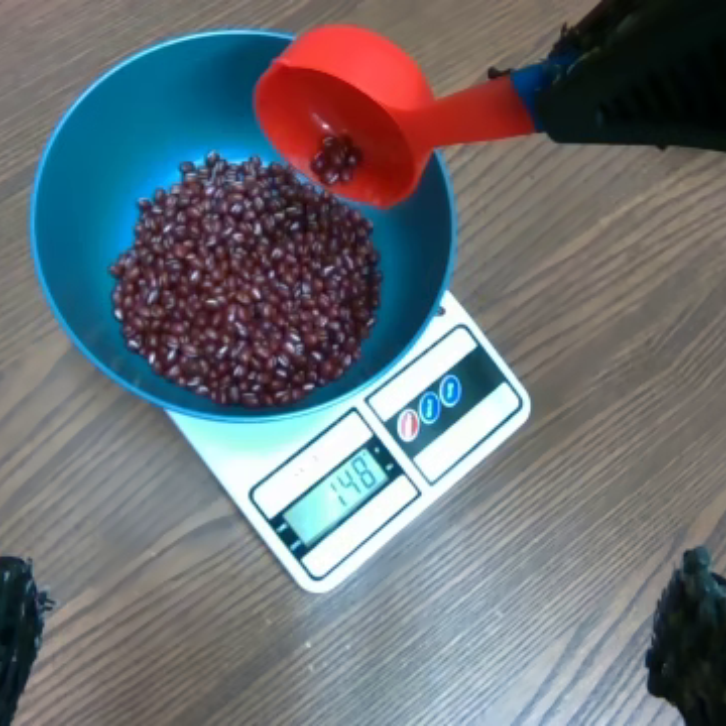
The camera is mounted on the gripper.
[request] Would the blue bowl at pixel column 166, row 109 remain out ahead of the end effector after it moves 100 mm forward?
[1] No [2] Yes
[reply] [2] Yes
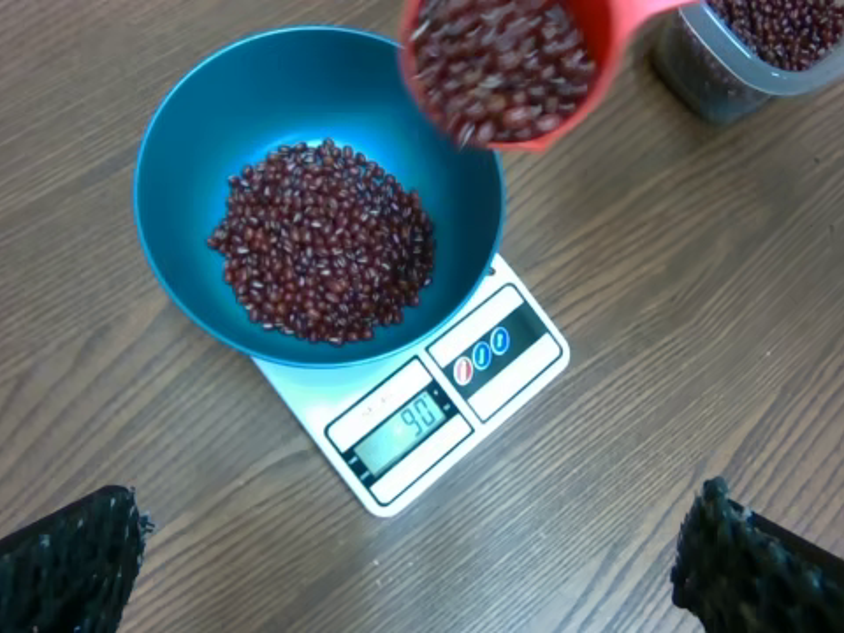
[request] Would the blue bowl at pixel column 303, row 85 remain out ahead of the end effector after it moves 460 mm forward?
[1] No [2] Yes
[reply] [1] No
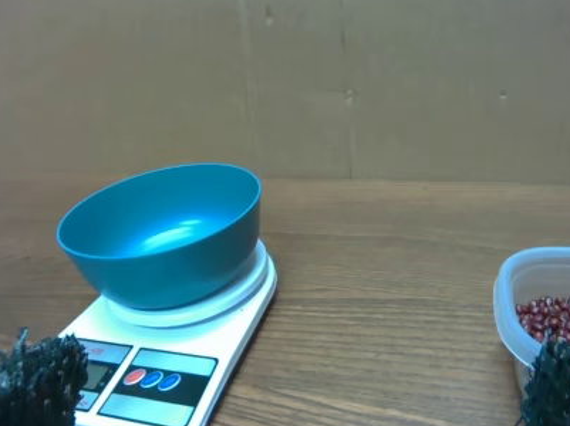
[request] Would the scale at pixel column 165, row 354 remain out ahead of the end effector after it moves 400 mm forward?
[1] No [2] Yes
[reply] [1] No
